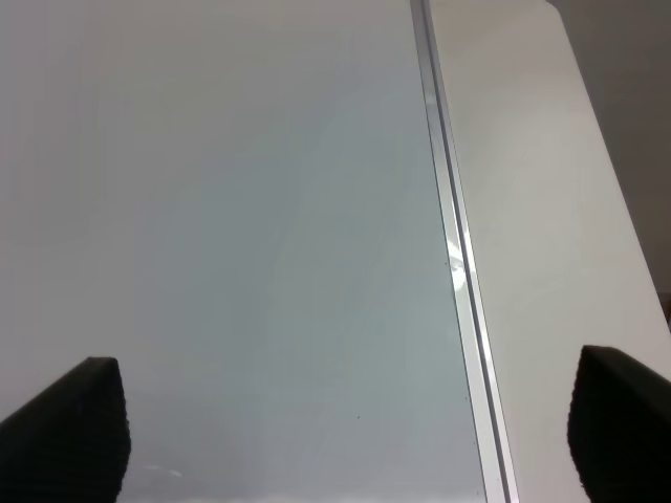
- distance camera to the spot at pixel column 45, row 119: 44.4 cm.
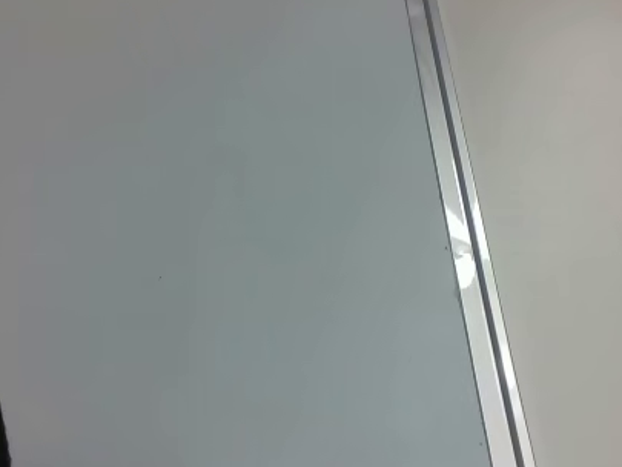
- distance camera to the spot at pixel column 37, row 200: 41.5 cm.
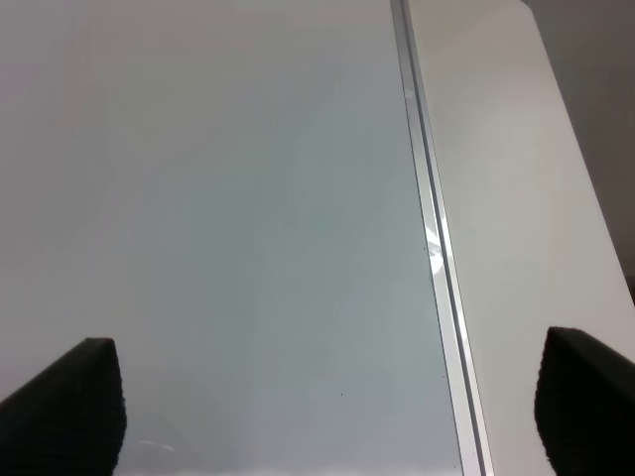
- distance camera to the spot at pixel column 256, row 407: 35.6 cm.
